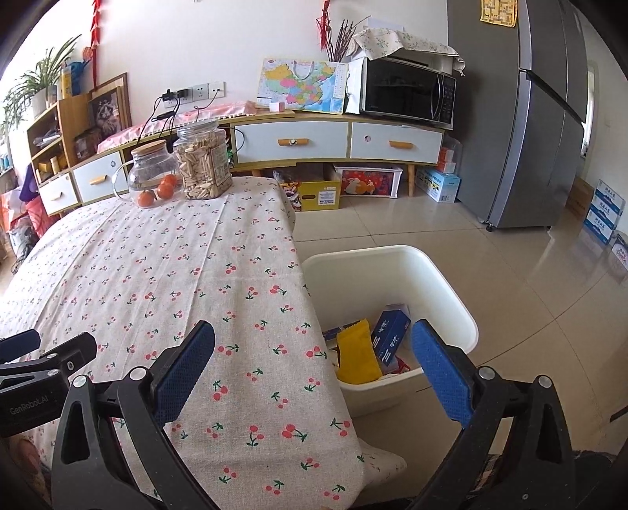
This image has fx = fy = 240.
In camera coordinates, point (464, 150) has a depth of one hundred three centimetres.
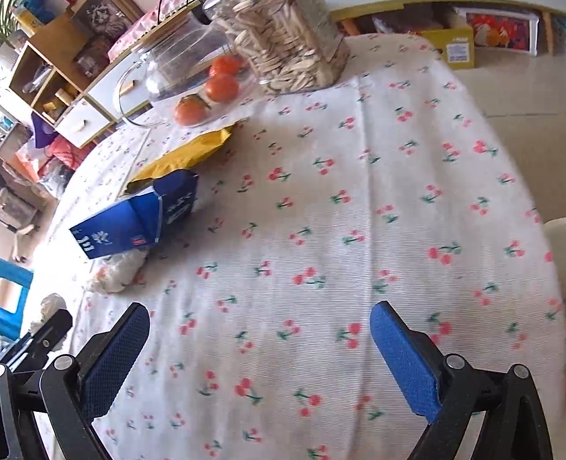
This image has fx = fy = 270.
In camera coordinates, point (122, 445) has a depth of fourteen centimetres.
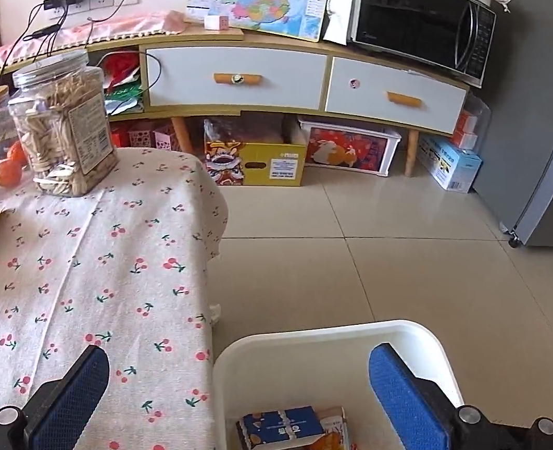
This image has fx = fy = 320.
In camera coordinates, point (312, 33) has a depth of eighty-five centimetres.
